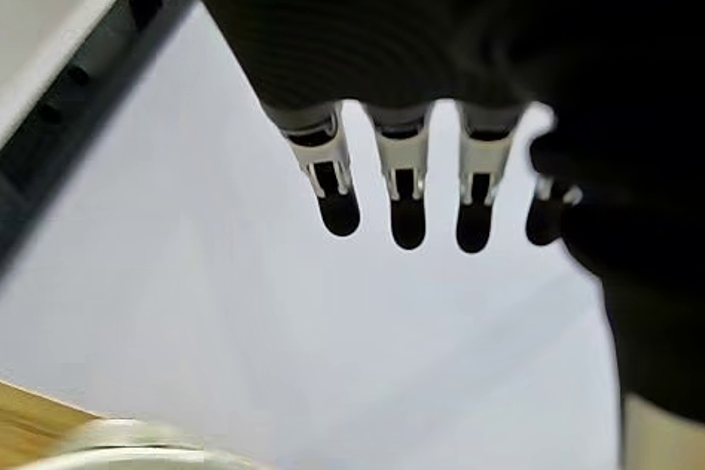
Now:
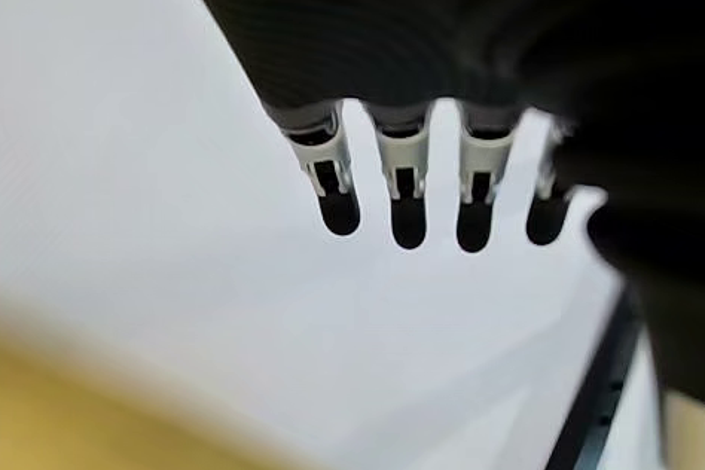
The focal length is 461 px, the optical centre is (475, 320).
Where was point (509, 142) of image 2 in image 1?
on the gripper
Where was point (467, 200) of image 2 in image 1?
on the gripper
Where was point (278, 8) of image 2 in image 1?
on the gripper
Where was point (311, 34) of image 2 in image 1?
on the gripper
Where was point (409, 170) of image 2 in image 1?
on the gripper
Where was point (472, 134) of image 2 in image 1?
on the gripper
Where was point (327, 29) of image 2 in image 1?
on the gripper
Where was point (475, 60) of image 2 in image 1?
on the gripper
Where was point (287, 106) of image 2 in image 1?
on the gripper
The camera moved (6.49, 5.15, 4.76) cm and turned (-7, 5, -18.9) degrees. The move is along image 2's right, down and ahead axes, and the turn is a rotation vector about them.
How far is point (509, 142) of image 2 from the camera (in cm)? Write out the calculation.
Same point in image 1: it moves with the camera, so can't triangulate
Depth ≈ 13.2 cm
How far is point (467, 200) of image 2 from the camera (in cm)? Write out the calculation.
Same point in image 1: it moves with the camera, so can't triangulate
Depth ≈ 15.8 cm
